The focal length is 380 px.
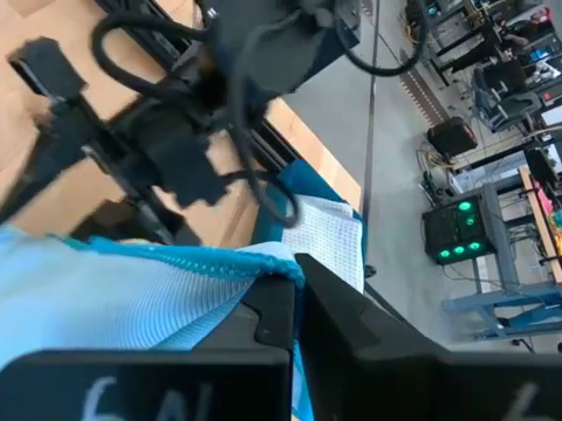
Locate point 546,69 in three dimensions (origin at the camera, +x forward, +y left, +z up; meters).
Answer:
(4.861, -3.188, 1.705)

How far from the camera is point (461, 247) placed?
3.261 metres

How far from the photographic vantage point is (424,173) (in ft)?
13.379

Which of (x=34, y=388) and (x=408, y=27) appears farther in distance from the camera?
(x=408, y=27)

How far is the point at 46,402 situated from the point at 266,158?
569 millimetres

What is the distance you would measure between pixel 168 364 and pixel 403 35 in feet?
19.170

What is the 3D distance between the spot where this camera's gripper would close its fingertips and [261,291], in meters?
0.029

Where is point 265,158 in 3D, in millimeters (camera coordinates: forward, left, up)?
(593, 26, 81)

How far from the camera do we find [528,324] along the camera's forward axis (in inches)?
127.47

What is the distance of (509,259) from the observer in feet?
10.259

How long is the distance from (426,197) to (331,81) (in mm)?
1521

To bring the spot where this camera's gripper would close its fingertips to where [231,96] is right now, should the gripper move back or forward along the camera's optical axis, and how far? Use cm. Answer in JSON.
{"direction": "forward", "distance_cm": 12.1}

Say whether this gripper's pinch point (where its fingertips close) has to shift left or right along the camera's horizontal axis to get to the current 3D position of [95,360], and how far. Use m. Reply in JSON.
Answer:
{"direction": "left", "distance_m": 0.018}

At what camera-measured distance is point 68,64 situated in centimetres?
20.4

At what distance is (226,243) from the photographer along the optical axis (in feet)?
1.611

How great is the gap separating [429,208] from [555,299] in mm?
1225

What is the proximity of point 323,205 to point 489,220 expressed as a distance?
3.164 metres

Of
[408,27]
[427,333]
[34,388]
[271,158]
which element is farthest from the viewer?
[408,27]

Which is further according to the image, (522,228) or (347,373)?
(522,228)

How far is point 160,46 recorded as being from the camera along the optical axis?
1.620 feet

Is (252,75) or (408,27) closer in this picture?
(252,75)

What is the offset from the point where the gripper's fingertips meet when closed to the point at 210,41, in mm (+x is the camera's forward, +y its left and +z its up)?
(112, 43, 118)

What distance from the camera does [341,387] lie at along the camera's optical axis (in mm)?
71

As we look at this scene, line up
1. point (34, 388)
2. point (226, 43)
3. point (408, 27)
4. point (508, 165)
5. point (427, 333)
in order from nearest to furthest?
1. point (34, 388)
2. point (226, 43)
3. point (427, 333)
4. point (508, 165)
5. point (408, 27)

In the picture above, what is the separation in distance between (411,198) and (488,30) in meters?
3.076

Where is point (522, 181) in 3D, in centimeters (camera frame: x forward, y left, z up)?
(352.8, -211.7, 25.3)

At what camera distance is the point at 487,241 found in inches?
125.85
